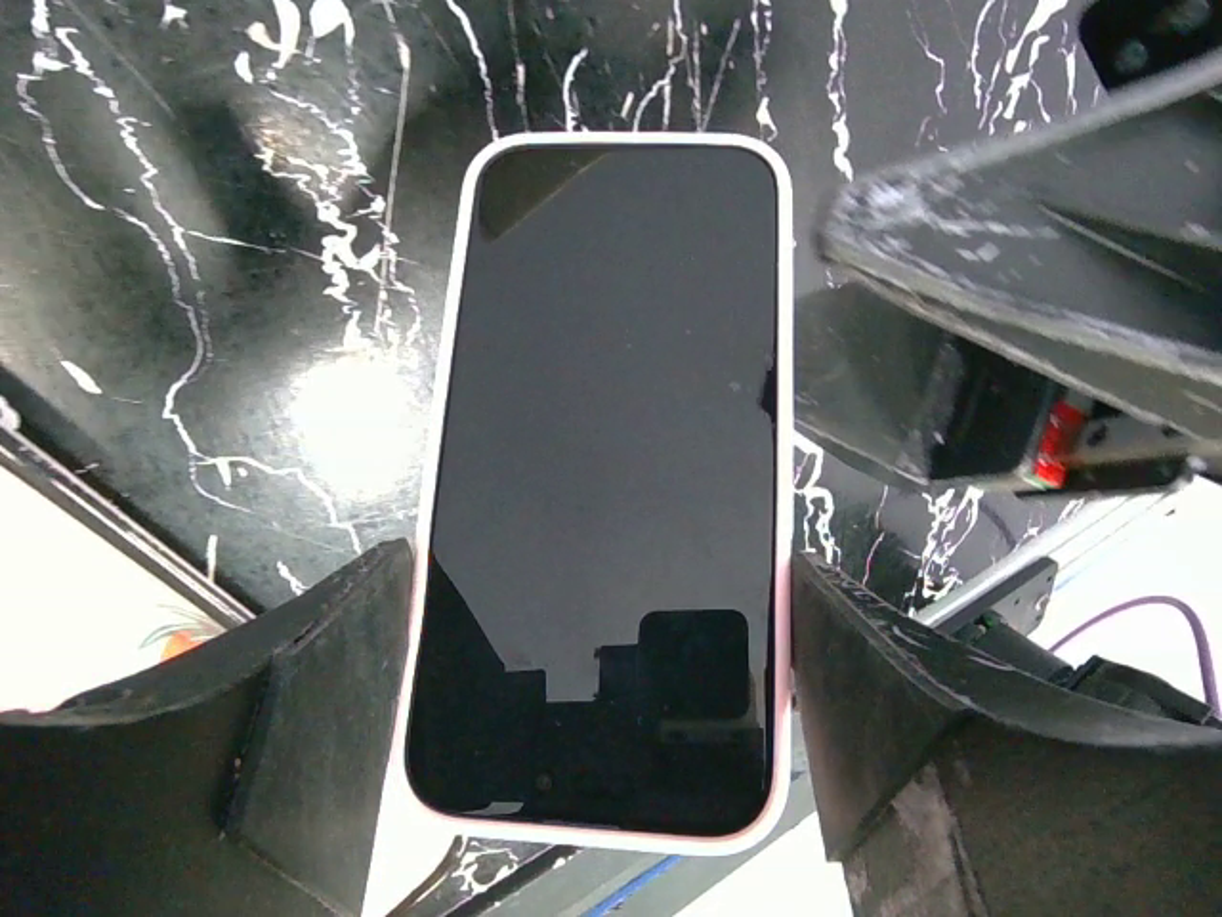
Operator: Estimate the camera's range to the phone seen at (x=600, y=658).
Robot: About 14.1 centimeters.
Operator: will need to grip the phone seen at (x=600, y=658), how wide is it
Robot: About 7.3 centimeters.
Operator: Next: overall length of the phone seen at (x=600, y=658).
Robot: About 14.8 centimeters.
